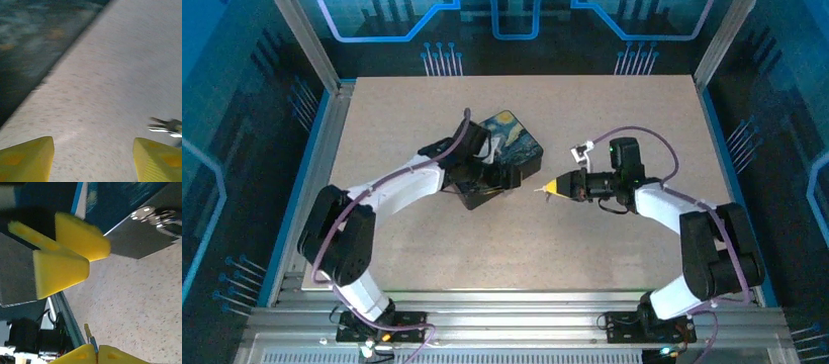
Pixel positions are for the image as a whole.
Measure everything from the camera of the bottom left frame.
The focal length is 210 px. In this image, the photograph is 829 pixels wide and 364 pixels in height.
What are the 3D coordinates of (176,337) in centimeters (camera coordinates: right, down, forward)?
(9.2, 7.0, 22.0)

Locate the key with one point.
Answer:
(94, 343)

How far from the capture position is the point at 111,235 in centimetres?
22.6

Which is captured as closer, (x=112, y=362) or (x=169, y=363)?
(x=112, y=362)

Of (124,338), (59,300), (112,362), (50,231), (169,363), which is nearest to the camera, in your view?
(112,362)

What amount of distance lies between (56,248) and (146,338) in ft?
0.609

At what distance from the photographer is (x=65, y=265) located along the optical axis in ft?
0.454

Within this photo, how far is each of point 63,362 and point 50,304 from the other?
0.723 meters

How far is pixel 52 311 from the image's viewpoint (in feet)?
2.414

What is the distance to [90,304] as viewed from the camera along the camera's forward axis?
44.5 cm

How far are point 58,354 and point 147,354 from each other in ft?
1.050

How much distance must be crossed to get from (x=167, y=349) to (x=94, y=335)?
0.194 meters

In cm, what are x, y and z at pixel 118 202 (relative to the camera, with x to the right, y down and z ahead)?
(2.7, -7.0, 20.7)

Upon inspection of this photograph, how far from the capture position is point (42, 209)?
0.196 m

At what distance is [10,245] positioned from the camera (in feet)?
0.434

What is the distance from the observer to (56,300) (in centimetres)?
71.1

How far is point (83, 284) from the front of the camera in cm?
50.0

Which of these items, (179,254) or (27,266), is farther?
(179,254)
